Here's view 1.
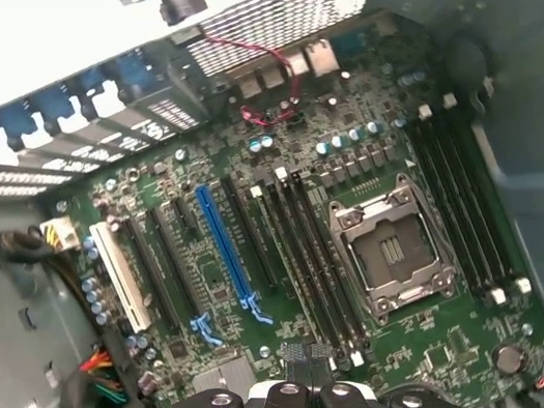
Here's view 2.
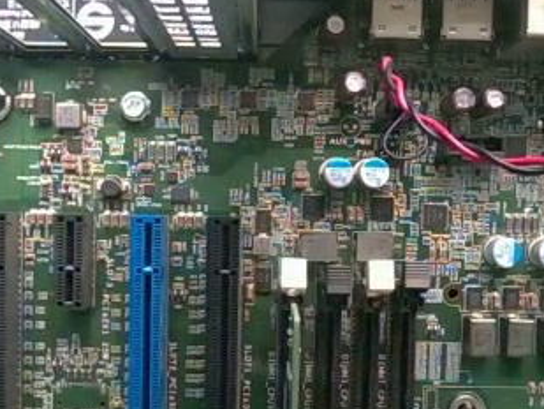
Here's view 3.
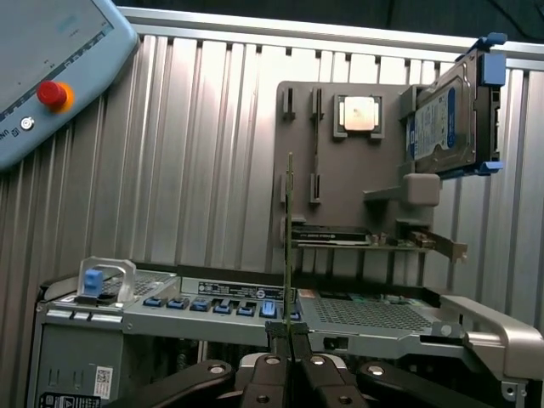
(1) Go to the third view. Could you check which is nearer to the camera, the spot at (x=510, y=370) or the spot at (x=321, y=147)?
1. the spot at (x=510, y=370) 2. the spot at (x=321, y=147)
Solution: 1
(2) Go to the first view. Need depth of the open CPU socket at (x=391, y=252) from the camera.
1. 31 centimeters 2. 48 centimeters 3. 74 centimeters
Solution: 1
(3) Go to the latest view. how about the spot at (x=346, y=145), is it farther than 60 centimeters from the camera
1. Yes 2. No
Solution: 2
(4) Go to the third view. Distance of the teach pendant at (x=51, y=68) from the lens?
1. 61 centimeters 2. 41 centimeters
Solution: 2
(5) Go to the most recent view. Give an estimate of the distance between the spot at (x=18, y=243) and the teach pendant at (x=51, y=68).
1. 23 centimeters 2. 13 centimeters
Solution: 1
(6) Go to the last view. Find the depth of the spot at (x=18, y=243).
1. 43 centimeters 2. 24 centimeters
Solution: 1
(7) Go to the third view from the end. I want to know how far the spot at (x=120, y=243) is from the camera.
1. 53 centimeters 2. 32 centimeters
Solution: 2
